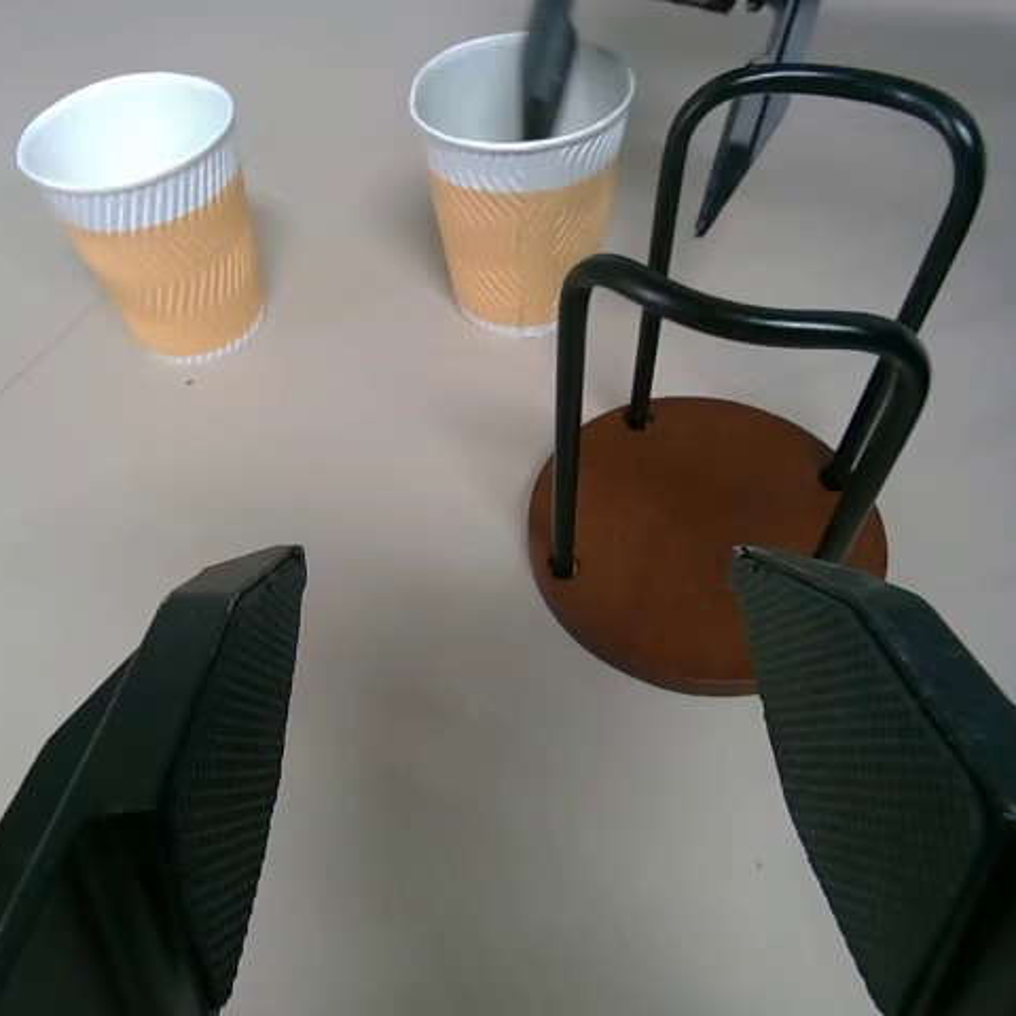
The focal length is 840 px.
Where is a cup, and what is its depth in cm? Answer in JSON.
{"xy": [134, 159], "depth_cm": 32.5}
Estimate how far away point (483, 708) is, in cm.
24.1
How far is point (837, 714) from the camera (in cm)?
7.8
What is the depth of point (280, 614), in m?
0.094
